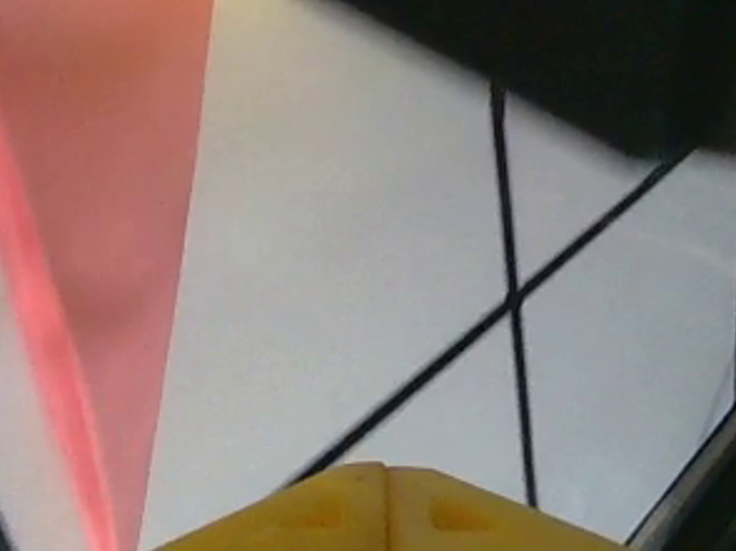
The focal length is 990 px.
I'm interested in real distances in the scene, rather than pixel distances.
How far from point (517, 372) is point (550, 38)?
13.0cm

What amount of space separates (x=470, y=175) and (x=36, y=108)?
82 millimetres

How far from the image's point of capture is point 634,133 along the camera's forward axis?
0.076 metres

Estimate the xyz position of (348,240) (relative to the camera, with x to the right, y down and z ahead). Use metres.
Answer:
(-0.003, -0.005, 0.148)

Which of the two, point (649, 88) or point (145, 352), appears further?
point (145, 352)

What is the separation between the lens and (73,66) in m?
0.106

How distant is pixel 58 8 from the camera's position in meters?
0.102

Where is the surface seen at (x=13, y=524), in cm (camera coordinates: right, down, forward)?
(-4.2, 2.9, 12.0)

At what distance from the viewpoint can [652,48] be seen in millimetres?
72

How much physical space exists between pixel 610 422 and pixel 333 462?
97 millimetres

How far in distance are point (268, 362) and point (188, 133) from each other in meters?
0.039

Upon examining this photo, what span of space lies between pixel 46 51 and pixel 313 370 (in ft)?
0.220

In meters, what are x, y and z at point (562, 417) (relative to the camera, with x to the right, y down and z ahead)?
(0.042, 0.030, 0.218)

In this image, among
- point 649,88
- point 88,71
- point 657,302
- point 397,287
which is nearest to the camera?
point 649,88

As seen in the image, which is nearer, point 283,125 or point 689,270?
point 283,125

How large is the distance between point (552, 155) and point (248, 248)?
0.073 meters

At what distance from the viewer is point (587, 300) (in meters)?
0.211

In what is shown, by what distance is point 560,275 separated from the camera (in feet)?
0.655

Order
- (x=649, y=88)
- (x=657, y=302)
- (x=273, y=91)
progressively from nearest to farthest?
(x=649, y=88)
(x=273, y=91)
(x=657, y=302)

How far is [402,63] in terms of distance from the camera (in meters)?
0.145

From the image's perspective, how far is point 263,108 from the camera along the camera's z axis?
128 mm

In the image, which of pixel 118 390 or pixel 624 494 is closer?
pixel 118 390

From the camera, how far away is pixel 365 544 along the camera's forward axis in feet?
0.253
